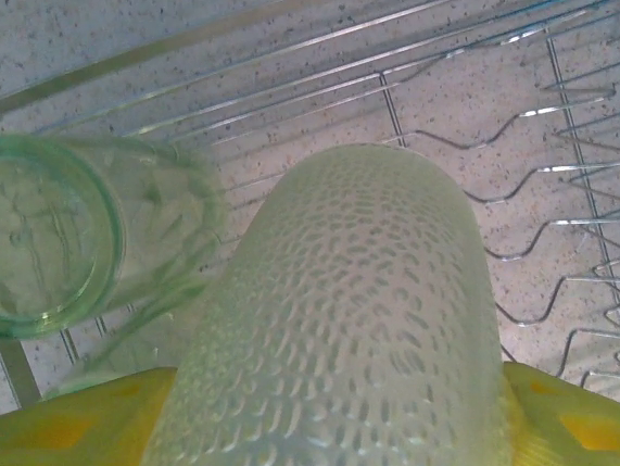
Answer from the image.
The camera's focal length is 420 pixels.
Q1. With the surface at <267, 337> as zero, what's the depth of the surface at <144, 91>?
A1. 21.2 centimeters

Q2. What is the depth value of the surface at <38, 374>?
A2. 29.1 centimeters

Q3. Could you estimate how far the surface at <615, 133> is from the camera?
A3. 29.0 centimeters

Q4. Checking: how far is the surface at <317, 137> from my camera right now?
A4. 28.5 centimeters

